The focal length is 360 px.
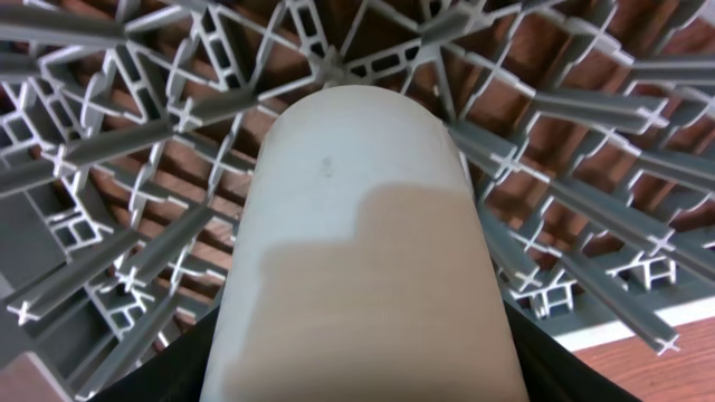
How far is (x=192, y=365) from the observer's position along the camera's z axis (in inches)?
3.15

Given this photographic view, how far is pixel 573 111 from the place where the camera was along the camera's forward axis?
0.559ft

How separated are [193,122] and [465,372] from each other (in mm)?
119

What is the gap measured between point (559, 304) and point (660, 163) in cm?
10.8

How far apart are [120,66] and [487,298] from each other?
0.705 ft

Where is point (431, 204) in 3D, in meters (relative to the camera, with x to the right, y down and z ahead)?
(0.017, 0.001, 0.079)

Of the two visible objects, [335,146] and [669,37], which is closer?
[335,146]

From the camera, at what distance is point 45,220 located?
0.223m

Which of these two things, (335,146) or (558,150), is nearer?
(335,146)

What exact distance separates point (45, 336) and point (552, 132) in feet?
1.061

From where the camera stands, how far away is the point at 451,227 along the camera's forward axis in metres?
0.079

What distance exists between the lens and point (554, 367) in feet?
0.246

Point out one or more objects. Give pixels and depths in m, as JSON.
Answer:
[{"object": "pale cup", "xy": [363, 246], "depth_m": 0.069}]

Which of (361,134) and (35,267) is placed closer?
(361,134)

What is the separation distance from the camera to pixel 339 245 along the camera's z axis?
2.74 inches

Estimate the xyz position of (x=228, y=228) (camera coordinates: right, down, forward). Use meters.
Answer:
(-0.085, 0.020, 0.245)

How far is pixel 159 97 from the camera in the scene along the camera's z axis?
20.0 centimetres

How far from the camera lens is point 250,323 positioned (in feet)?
0.217
